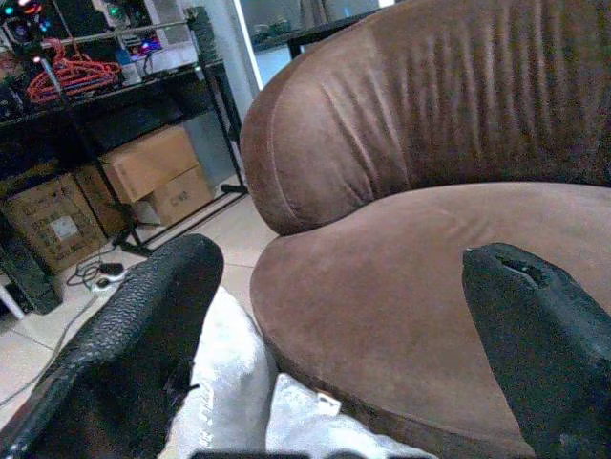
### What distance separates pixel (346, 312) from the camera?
49.3 centimeters.

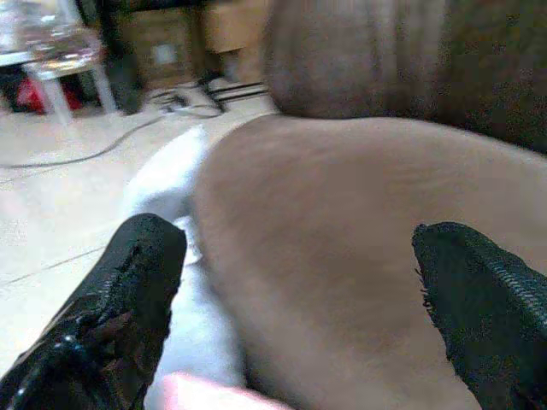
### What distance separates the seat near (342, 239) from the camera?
34.8 centimeters.

